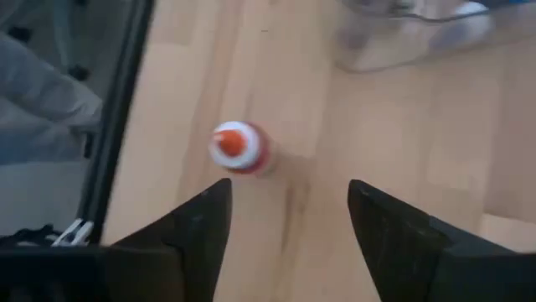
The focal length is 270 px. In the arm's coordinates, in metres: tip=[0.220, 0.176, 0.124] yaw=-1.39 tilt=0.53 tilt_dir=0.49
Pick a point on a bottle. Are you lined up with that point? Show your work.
Bottle: at (240, 146)
Going straight down, the gripper lands at: (304, 192)
Offset right in the image ≈ -0.033 m
Offset up in the image ≈ 0.026 m
Image right, in the arm's axes = (cos(yaw), sin(yaw)) = (cos(-1.39), sin(-1.39)) = (0.180, -0.984)
Image up, in the arm's axes = (-sin(yaw), cos(yaw)) = (0.984, 0.180)
Move = offset right × image right + offset up × image up = -0.033 × (0.180, -0.984) + 0.026 × (0.984, 0.180) = (0.020, 0.037) m
Target = tip + move = (0.220, 0.176) + (0.020, 0.037) = (0.240, 0.213) m
Length of the move = √(0.020² + 0.037²) = 0.042 m
Lined up (within 0.02 m)? 0.042 ≥ 0.02, so no
